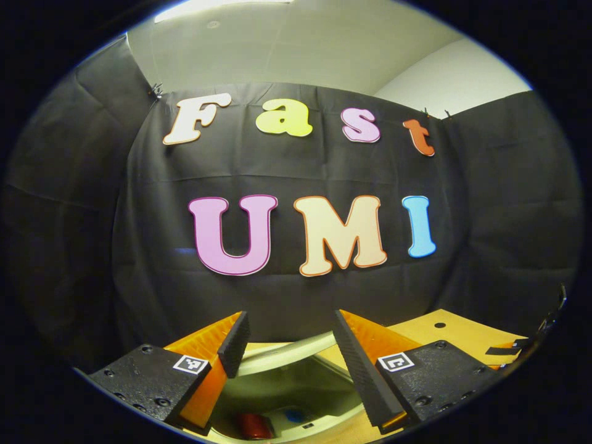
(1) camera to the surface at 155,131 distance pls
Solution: 591 mm.
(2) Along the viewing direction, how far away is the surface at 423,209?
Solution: 734 mm.
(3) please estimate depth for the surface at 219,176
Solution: 610 mm.
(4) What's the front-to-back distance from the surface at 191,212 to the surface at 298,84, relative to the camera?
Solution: 141 mm.
